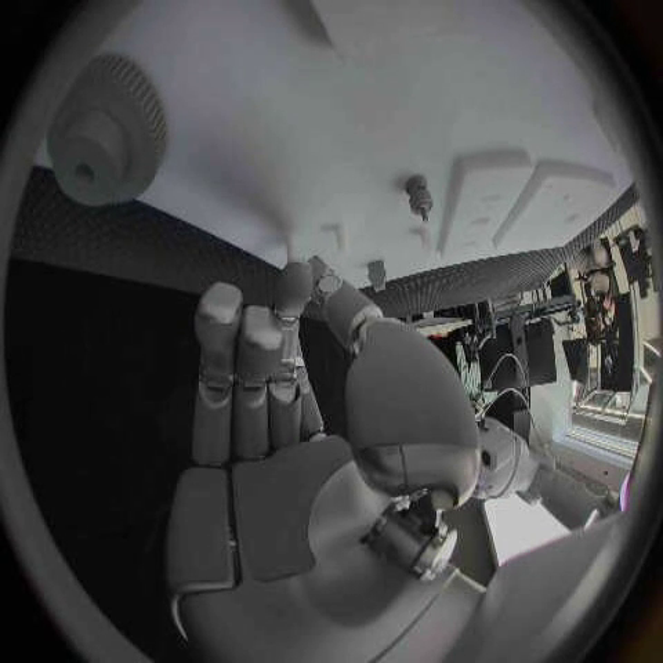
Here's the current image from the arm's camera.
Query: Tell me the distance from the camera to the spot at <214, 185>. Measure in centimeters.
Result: 7.7 cm
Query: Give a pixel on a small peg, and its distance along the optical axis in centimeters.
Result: <419, 198>, 8.8 cm
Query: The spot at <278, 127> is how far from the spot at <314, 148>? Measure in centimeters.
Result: 1.9 cm
